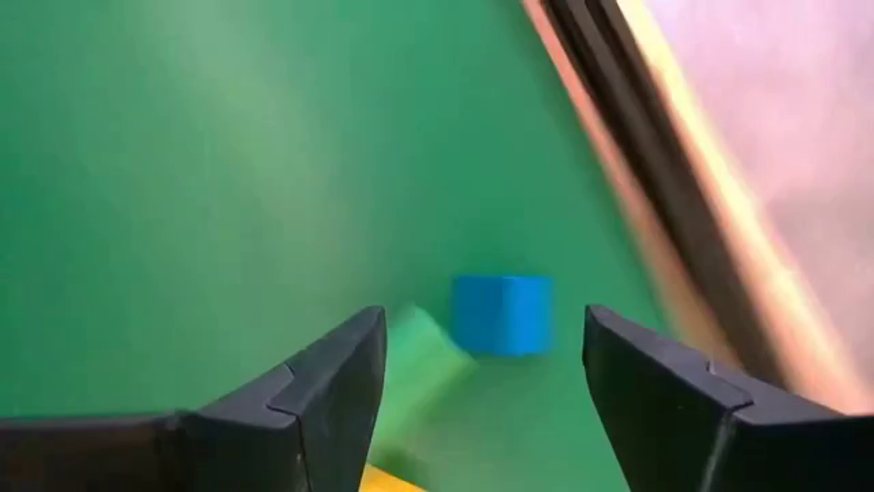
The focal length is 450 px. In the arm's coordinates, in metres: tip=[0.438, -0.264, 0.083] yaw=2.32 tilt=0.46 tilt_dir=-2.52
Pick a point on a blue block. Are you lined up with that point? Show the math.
Blue block: at (501, 305)
Where the gripper would land: (459, 310)
Gap right in the picture ≈ 0.015 m
Gap up in the picture ≈ 0.003 m
Picture right, in the arm's axes = (cos(yaw), sin(yaw)) = (cos(2.32), sin(2.32)) = (-0.681, 0.732)
Picture up, in the arm's axes = (-sin(yaw), cos(yaw)) = (-0.732, -0.681)
Move = gap right × picture right + gap up × picture up = 0.015 × (-0.681, 0.732) + 0.003 × (-0.732, -0.681) = (-0.012, 0.009) m
Target = tip + move = (0.438, -0.264) + (-0.012, 0.009) = (0.426, -0.255) m
Length of the move = √((-0.012)² + 0.009²) = 0.015 m
Lined up (within 0.02 m)? 0.015 < 0.02, so yes
